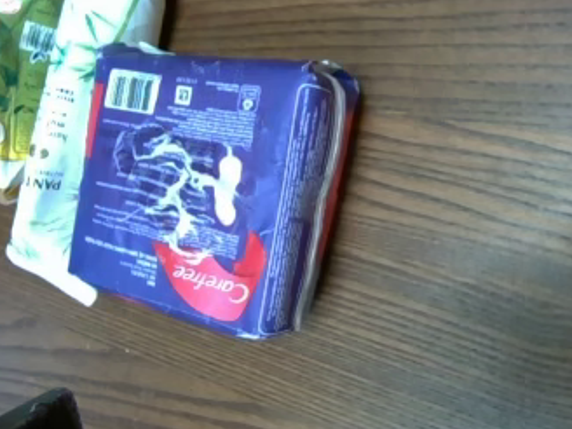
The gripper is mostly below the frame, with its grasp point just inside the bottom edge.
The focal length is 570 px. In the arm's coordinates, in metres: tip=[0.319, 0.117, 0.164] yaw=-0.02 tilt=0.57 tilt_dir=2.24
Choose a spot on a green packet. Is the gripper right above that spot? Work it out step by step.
Green packet: at (18, 4)
Where the gripper would land: (499, 294)
Offset right in the image ~ -0.258 m
Offset up in the image ~ 0.151 m
Image right, in the arm's axes = (cos(yaw), sin(yaw)) = (cos(-0.02), sin(-0.02)) = (1.000, -0.020)
Image up, in the arm's axes = (-sin(yaw), cos(yaw)) = (0.020, 1.000)
Move = offset right * image right + offset up * image up = -0.258 * (1.000, -0.020) + 0.151 * (0.020, 1.000) = (-0.255, 0.156) m
New position = tip + move = (0.319, 0.117) + (-0.255, 0.156) = (0.064, 0.273) m
Distance to move = sqrt((-0.255)**2 + 0.156**2) = 0.299 m
Lined up (within 0.02 m)? 0.299 >= 0.02, so no
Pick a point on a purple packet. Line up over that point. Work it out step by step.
Purple packet: at (220, 131)
Where the gripper would land: (499, 294)
Offset right in the image ~ -0.111 m
Offset up in the image ~ 0.071 m
Image right, in the arm's axes = (cos(yaw), sin(yaw)) = (cos(-0.02), sin(-0.02)) = (1.000, -0.020)
Image up, in the arm's axes = (-sin(yaw), cos(yaw)) = (0.020, 1.000)
Move = offset right * image right + offset up * image up = -0.111 * (1.000, -0.020) + 0.071 * (0.020, 1.000) = (-0.110, 0.073) m
New position = tip + move = (0.319, 0.117) + (-0.110, 0.073) = (0.209, 0.190) m
Distance to move = sqrt((-0.110)**2 + 0.073**2) = 0.132 m
Lined up to begin with (within 0.02 m)? 0.132 >= 0.02, so no
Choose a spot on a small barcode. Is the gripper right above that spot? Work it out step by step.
Small barcode: at (135, 86)
Where the gripper would land: (499, 294)
Offset right in the image ~ -0.159 m
Offset up in the image ~ 0.094 m
Image right, in the arm's axes = (cos(yaw), sin(yaw)) = (cos(-0.02), sin(-0.02)) = (1.000, -0.020)
Image up, in the arm's axes = (-sin(yaw), cos(yaw)) = (0.020, 1.000)
Move = offset right * image right + offset up * image up = -0.159 * (1.000, -0.020) + 0.094 * (0.020, 1.000) = (-0.157, 0.097) m
New position = tip + move = (0.319, 0.117) + (-0.157, 0.097) = (0.162, 0.214) m
Distance to move = sqrt((-0.157)**2 + 0.097**2) = 0.185 m
Lined up (within 0.02 m)? 0.185 >= 0.02, so no
